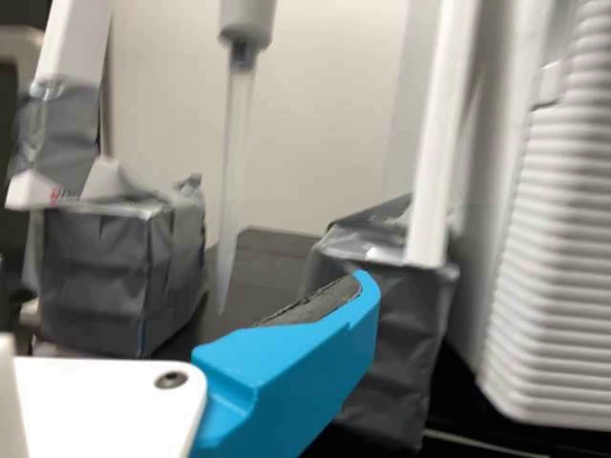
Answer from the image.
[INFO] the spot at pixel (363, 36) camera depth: 70.1 cm
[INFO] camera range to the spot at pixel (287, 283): 51.4 cm
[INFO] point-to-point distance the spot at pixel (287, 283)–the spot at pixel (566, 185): 35.9 cm
